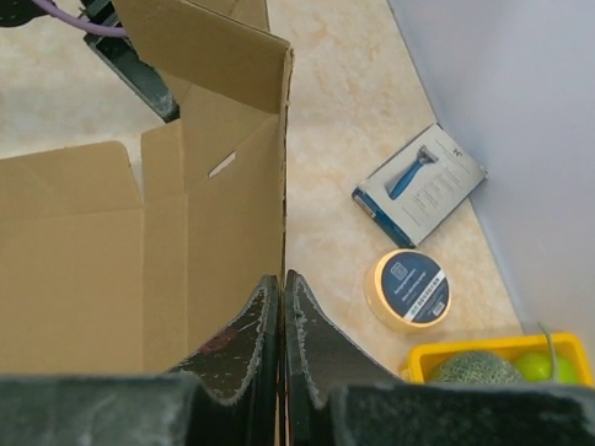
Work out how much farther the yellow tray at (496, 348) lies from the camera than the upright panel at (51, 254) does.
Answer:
4.9 inches
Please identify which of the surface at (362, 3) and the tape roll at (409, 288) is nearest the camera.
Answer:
The tape roll at (409, 288)
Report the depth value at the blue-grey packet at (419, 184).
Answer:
26.9 inches
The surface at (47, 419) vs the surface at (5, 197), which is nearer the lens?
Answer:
The surface at (47, 419)
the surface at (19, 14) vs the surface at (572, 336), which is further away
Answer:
The surface at (572, 336)
